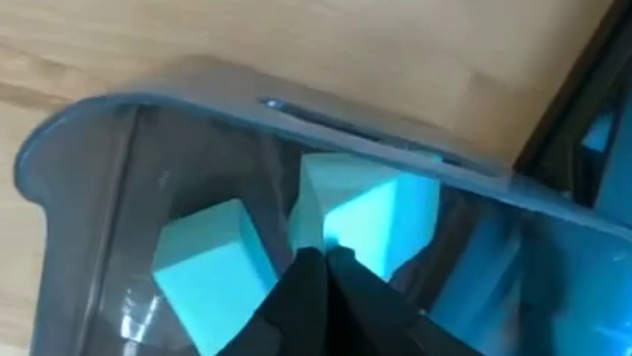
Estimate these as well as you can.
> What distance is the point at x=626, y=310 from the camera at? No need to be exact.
~14 cm
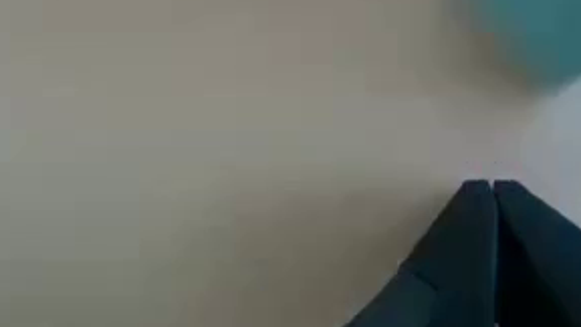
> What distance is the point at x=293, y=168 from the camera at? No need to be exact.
~12 cm
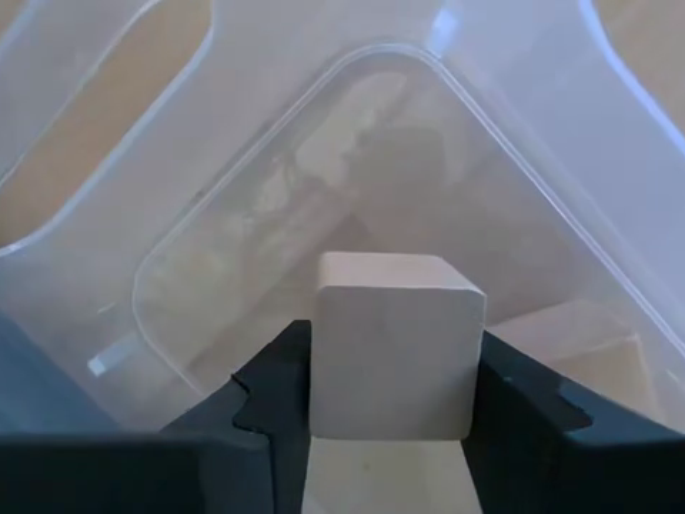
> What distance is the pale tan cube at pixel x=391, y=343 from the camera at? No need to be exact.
~8 cm
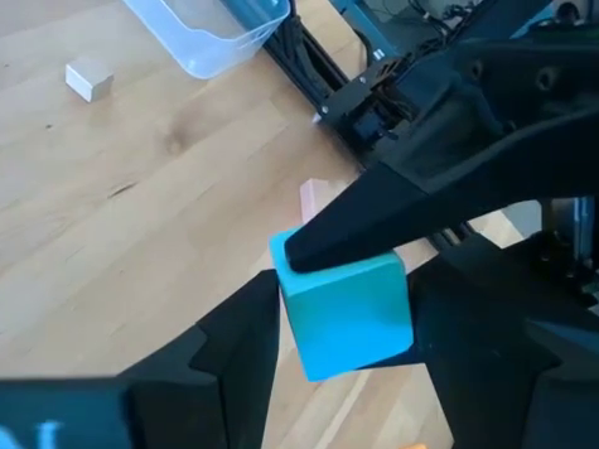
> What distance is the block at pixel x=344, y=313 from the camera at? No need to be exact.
~10 cm
